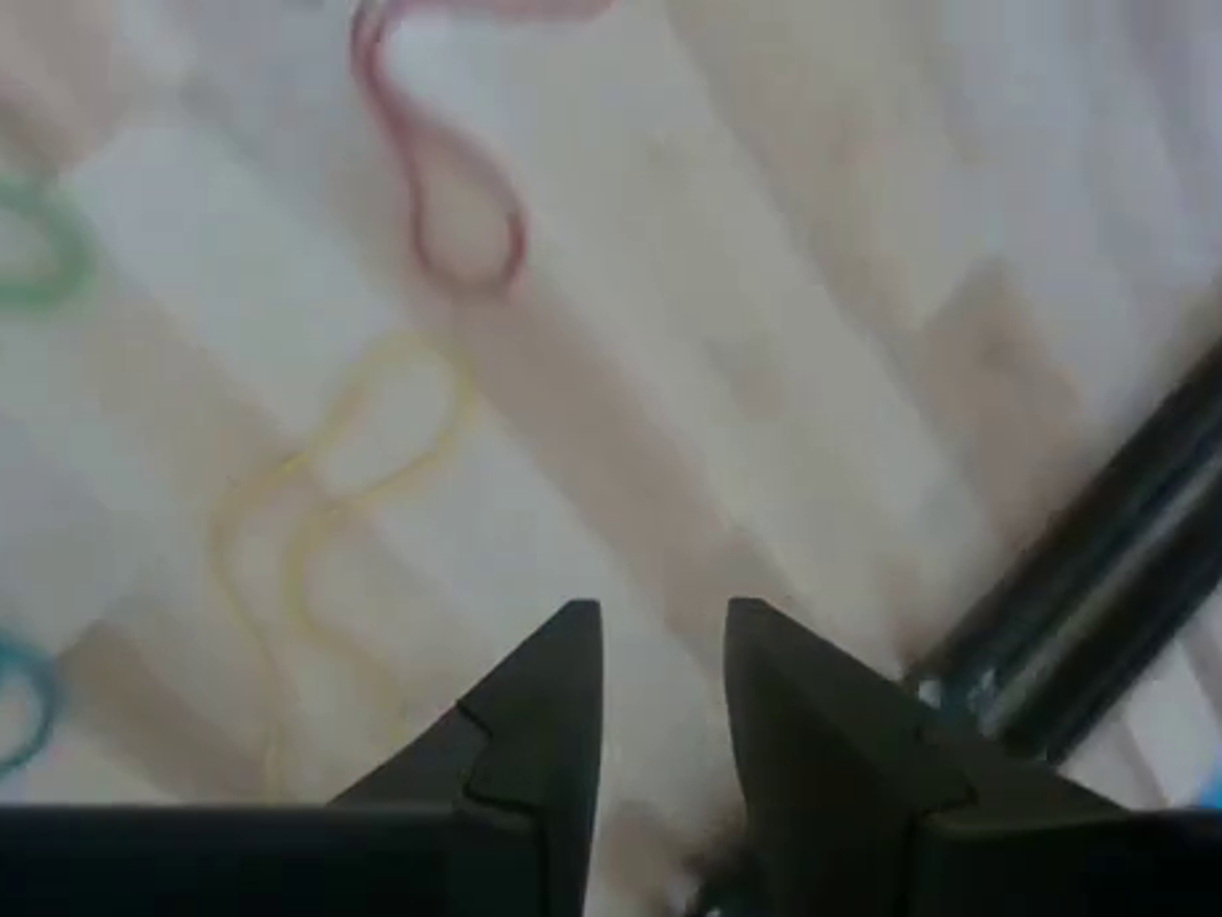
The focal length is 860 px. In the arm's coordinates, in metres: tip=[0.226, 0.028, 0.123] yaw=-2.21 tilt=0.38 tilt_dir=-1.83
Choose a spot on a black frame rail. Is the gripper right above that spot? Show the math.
Black frame rail: at (1047, 652)
Spot straight below the gripper: (447, 442)
Gap right in the image ≈ 0.224 m
Gap up in the image ≈ -0.092 m
Image right, in the arm's axes = (cos(yaw), sin(yaw)) = (cos(-2.21), sin(-2.21)) = (-0.597, -0.803)
Image up, in the arm's axes = (-sin(yaw), cos(yaw)) = (0.803, -0.597)
Move = gap right * image right + gap up * image up = 0.224 * (-0.597, -0.803) + (-0.092) * (0.803, -0.597) = (-0.208, -0.125) m
Goal = tip + move = (0.226, 0.028) + (-0.208, -0.125) = (0.018, -0.097) m
Distance to move = sqrt((-0.208)^2 + (-0.125)^2) = 0.243 m
Lined up (within 0.02 m)? 0.243 >= 0.02, so no
